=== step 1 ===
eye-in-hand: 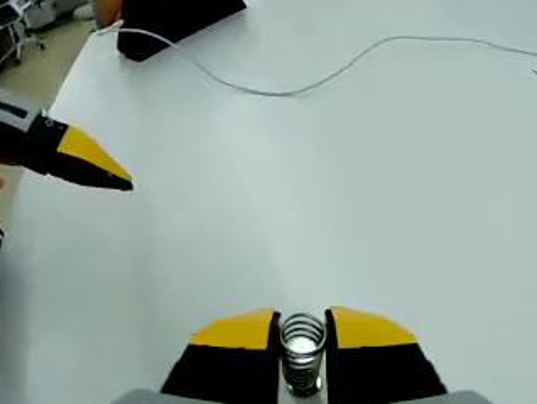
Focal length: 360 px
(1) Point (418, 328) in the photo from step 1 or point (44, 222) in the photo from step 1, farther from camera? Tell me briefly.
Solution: Looks like point (44, 222) in the photo from step 1.
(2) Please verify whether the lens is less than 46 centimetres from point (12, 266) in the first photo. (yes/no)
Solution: yes
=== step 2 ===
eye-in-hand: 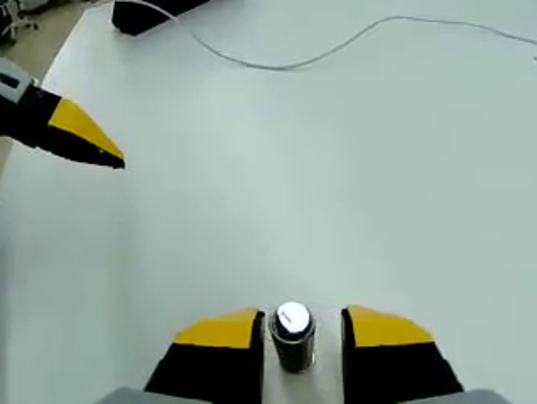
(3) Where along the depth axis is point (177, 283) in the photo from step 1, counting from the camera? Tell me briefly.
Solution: The camera is 21.2 centimetres from point (177, 283) in the photo from step 1.
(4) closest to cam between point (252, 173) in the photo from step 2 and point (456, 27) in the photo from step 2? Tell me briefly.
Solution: Going with point (252, 173) in the photo from step 2.
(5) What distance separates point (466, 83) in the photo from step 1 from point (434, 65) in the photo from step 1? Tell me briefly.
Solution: Best guess: 5.1 centimetres.
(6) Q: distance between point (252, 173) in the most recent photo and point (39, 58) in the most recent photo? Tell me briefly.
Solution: About 306.2 centimetres.
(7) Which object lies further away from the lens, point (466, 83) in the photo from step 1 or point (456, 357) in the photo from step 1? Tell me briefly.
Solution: Point (466, 83) in the photo from step 1 is further.
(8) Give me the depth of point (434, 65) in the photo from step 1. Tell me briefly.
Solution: Its depth is about 35.1 centimetres.
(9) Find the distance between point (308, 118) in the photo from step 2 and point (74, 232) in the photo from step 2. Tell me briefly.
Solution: Roughly 19.3 centimetres in a straight line.
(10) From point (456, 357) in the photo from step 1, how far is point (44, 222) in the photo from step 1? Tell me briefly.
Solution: Roughly 30.8 centimetres in a straight line.
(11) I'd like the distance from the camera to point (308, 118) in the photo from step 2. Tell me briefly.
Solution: Looks like 27.2 centimetres.
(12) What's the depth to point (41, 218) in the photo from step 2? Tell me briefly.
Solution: Somewhere near 22.6 centimetres.
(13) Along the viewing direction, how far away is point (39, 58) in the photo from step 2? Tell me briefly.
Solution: Roughly 235.0 centimetres.
